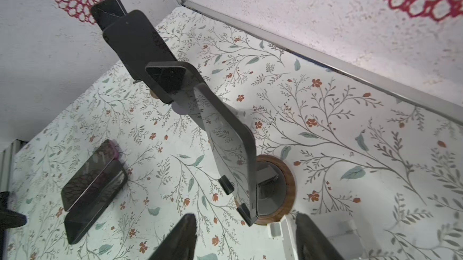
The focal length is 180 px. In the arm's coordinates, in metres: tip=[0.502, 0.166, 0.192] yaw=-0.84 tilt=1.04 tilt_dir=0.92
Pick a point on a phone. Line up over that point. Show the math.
Phone: at (107, 10)
Where the gripper would land: (283, 231)
Gap right in the image ≈ -0.271 m
Gap up in the image ≈ 0.341 m
Image right, in the arm's axes = (cos(yaw), sin(yaw)) = (cos(-0.84), sin(-0.84)) = (0.667, -0.745)
Image up, in the arm's axes = (-sin(yaw), cos(yaw)) = (0.745, 0.667)
Move = gap right × image right + gap up × image up = -0.271 × (0.667, -0.745) + 0.341 × (0.745, 0.667) = (0.073, 0.429) m
New position = tip + move = (0.502, 0.166) + (0.073, 0.429) = (0.575, 0.595) m
Distance to move = √(0.073² + 0.429²) = 0.435 m
Already lined up (within 0.02 m)? 0.435 ≥ 0.02, so no
